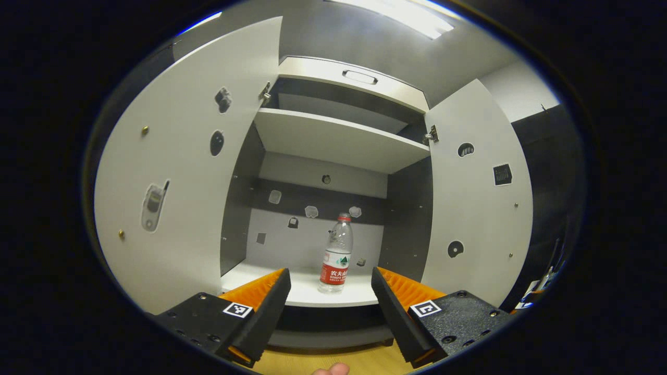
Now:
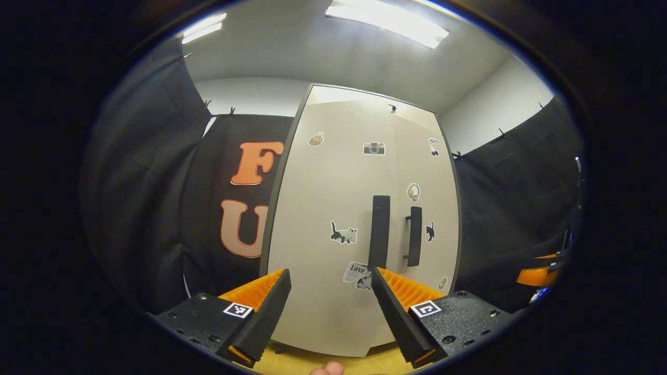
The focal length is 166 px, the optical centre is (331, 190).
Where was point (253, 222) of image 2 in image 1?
hidden
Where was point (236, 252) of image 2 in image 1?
hidden
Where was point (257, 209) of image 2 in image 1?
hidden
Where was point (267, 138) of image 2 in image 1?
hidden
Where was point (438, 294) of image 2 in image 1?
on the gripper
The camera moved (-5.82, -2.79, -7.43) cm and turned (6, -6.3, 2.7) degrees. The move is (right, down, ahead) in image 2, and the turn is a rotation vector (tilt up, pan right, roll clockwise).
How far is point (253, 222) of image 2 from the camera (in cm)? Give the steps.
In image 1: hidden, so can't triangulate
Estimated depth: about 79.1 cm
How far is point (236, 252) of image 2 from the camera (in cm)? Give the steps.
In image 1: hidden, so can't triangulate
Estimated depth: about 74.9 cm
